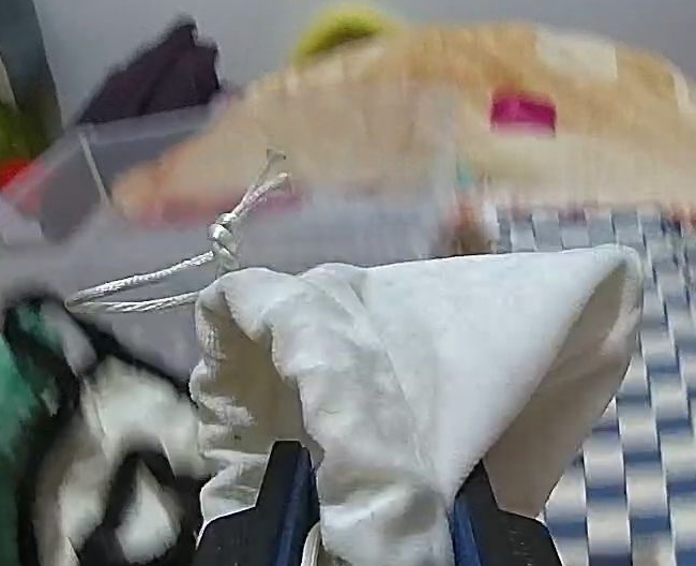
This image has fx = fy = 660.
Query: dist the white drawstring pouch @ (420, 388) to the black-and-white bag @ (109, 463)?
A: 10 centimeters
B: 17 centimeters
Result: B
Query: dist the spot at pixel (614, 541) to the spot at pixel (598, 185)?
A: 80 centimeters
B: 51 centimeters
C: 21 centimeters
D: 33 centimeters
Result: B
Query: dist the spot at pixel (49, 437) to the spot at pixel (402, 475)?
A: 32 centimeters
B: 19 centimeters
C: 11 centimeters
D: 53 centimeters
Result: B
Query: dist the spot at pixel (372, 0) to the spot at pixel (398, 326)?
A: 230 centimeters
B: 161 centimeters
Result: B
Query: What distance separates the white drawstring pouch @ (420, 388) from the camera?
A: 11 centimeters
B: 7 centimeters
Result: A
